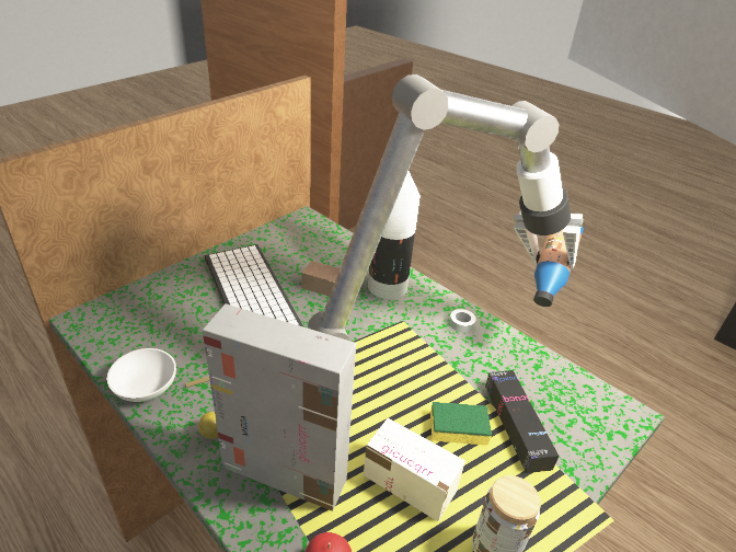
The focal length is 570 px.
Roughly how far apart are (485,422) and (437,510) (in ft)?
0.61

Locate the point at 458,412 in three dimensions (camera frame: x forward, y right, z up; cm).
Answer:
(97.2, 15.0, -22.9)

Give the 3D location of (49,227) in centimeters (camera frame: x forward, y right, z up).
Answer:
(103.7, -60.3, 9.2)

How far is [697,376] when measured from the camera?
238.9 cm

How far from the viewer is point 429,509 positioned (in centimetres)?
84.1

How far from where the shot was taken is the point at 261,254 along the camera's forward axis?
132.5 centimetres

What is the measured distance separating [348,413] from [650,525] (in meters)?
1.52

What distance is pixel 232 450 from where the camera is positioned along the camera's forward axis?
2.772ft

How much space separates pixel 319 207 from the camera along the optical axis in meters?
2.35

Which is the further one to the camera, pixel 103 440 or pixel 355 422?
pixel 103 440

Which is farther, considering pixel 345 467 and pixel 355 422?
pixel 355 422

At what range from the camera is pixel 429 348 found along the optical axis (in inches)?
44.59

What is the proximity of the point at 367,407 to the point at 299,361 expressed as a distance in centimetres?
35.9

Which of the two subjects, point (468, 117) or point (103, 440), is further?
point (103, 440)

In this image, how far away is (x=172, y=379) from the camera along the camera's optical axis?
97.6 cm

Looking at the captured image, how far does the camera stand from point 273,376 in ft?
2.33

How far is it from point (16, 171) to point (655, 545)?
1.97 m
